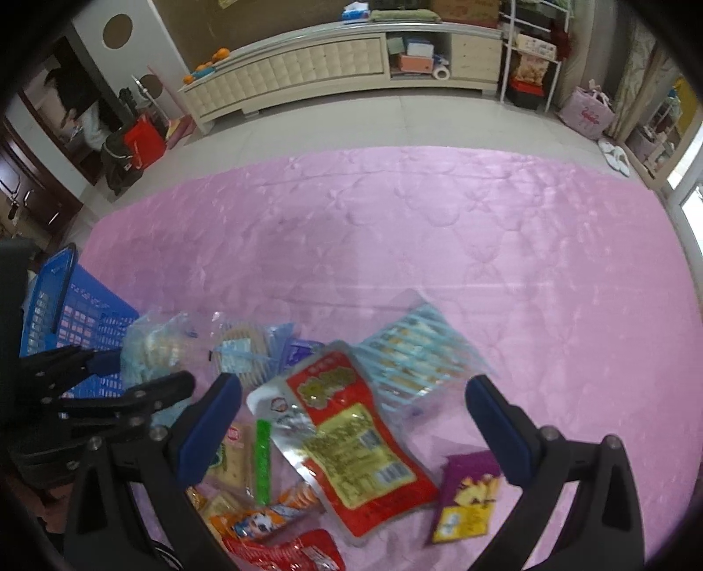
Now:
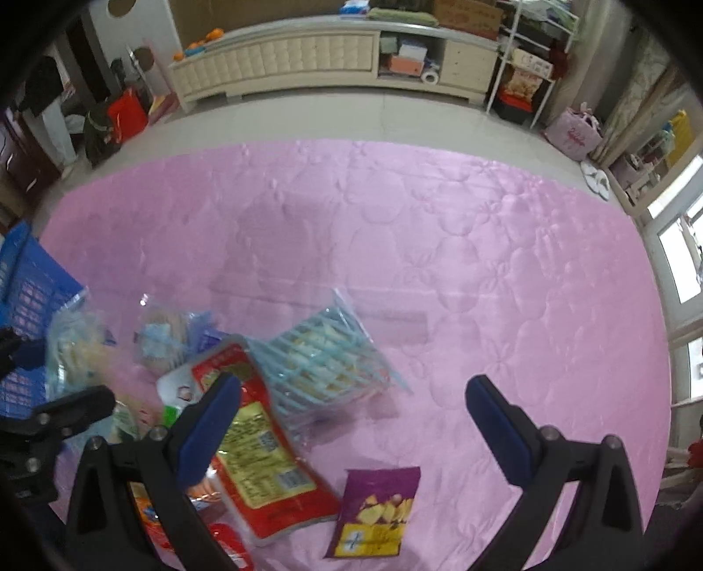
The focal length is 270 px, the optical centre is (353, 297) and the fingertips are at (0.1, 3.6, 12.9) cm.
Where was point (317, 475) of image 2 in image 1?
[417, 465]
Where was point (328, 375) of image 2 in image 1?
[428, 369]
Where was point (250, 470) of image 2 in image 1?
[349, 471]
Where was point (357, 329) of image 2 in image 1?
[447, 324]
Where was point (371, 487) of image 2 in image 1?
[466, 470]
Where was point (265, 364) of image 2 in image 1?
[367, 366]
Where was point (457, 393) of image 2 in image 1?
[531, 376]
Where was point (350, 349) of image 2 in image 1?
[445, 343]
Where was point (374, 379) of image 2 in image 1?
[468, 369]
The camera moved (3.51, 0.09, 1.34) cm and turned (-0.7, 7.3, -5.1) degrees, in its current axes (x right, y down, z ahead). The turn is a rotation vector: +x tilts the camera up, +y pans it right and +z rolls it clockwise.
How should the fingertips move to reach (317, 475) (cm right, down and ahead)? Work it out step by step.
In image 1: (417, 465)
Lens distortion: too large to triangulate
Depth ≈ 14.6 cm
Right of the camera ≈ -2.3 cm
Down from the camera ≈ 11.5 cm
Offset = (right, down, depth) - fingertips = (-2.3, 11.5, 14.6) - (0.1, 3.6, 12.9) = (-2.4, 7.9, 1.7) cm
Would the fingertips close on that exact spot? no
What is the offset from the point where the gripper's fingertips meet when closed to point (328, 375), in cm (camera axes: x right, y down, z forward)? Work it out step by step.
In image 1: (428, 369)
Lens distortion: too large to triangulate
Depth ≈ 15.3 cm
Right of the camera ≈ -1.5 cm
Down from the camera ≈ 4.6 cm
Offset = (right, down, depth) - fingertips = (-1.5, 4.6, 15.3) - (0.1, 3.6, 12.9) = (-1.6, 1.0, 2.4) cm
Would the fingertips close on that exact spot? no
